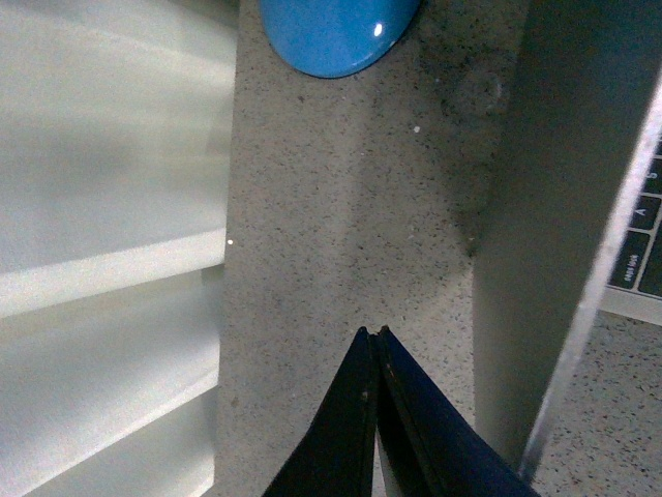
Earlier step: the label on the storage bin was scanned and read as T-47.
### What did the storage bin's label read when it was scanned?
It read T-47.

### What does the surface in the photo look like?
It is a flat, grey, speckled surface that looks like stone.

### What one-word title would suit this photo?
Workspace

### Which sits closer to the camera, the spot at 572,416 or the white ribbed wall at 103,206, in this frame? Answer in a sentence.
Between the spot at 572,416 and the white ribbed wall at 103,206, the one more in the foreground is the spot at 572,416.

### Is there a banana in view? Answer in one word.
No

